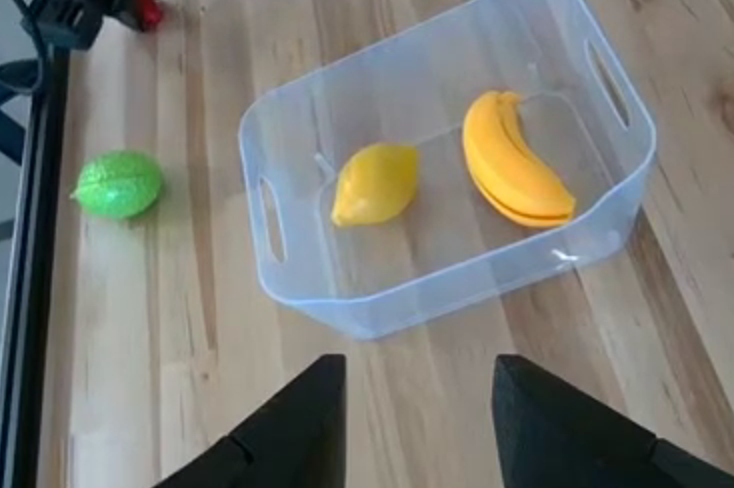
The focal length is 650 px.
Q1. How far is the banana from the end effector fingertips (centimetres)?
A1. I estimate 25.3 cm.

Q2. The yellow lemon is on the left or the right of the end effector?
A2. I'm going with left.

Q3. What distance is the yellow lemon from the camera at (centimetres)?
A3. That's 37.6 cm.

